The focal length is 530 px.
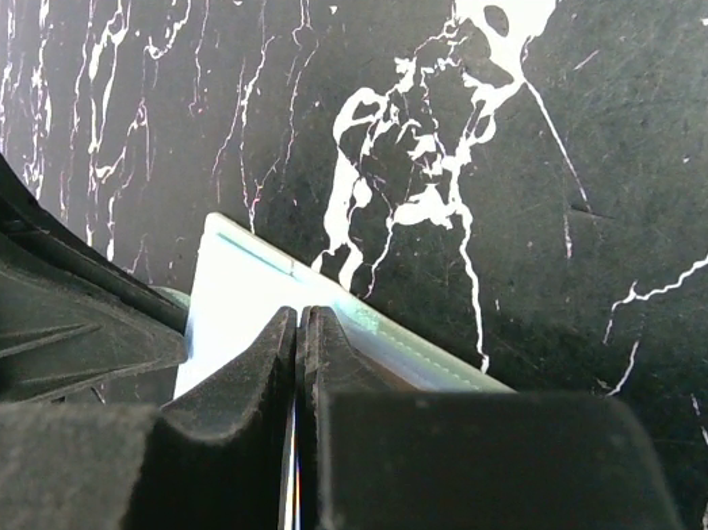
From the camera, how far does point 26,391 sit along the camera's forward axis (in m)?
0.193

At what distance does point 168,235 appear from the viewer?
24.6cm

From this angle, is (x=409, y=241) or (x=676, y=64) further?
(x=409, y=241)

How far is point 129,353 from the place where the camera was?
0.202 meters

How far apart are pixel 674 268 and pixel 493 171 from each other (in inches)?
1.77

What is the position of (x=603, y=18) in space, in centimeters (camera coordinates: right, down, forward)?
(5.2, -5.2, 11.2)

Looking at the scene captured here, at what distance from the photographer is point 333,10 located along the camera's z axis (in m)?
0.166

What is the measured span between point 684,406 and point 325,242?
0.105 meters

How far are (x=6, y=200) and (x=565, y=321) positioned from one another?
19.0 cm

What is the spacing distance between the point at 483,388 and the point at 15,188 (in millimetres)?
183

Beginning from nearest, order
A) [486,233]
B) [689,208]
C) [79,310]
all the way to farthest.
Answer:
[689,208] < [486,233] < [79,310]

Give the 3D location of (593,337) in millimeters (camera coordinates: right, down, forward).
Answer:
(52, 16, 117)

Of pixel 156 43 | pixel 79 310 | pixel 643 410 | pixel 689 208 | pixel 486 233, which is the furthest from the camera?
pixel 156 43

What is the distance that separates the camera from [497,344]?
133mm

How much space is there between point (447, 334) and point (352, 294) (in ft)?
0.116

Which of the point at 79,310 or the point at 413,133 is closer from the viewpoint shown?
the point at 413,133

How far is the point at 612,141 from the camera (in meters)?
0.113

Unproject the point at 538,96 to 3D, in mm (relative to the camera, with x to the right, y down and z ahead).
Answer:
(42, -39, 123)

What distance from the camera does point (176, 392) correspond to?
0.751 ft

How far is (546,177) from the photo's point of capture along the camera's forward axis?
0.403 ft

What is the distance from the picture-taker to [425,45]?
14.3 cm

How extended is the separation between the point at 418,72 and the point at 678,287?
8.3cm

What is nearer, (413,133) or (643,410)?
(643,410)
